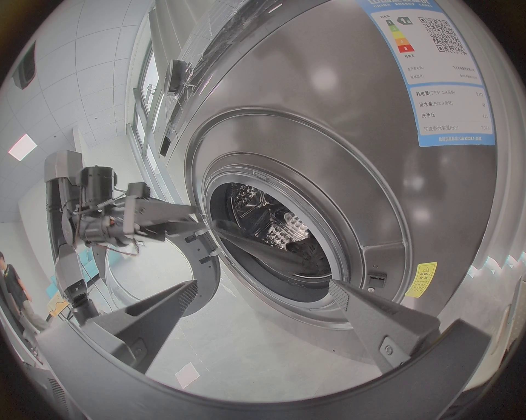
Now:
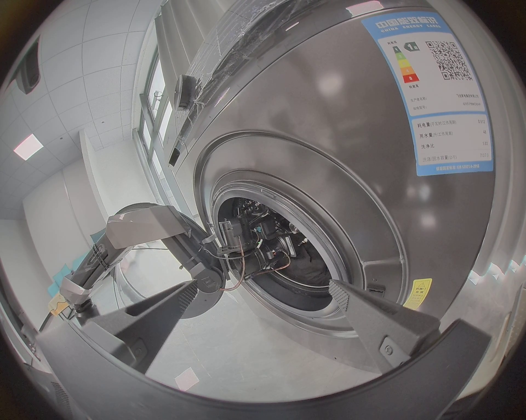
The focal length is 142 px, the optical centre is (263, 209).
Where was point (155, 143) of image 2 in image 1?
[149, 137]
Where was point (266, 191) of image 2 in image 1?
[260, 174]
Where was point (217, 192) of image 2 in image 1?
[209, 178]
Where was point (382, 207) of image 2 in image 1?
[383, 184]
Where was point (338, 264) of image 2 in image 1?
[337, 250]
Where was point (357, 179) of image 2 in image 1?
[356, 154]
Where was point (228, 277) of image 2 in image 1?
[222, 270]
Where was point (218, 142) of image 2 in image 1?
[209, 124]
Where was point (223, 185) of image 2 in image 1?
[215, 171]
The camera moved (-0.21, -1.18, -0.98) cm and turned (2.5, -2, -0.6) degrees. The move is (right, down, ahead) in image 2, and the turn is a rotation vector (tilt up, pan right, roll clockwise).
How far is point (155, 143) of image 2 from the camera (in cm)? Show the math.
In image 1: (149, 137)
Lens distortion: too large to triangulate
Depth by eye ≈ 199.9 cm
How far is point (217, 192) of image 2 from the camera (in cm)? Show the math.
In image 1: (209, 178)
Lens distortion: small
Corrected for the turn = (209, 178) rotated by (-2.5, 2, 0.6) degrees = (215, 184)
Parallax in y = 184 - 192 = -8 px, too small to triangulate
Depth by eye ≈ 25.5 cm
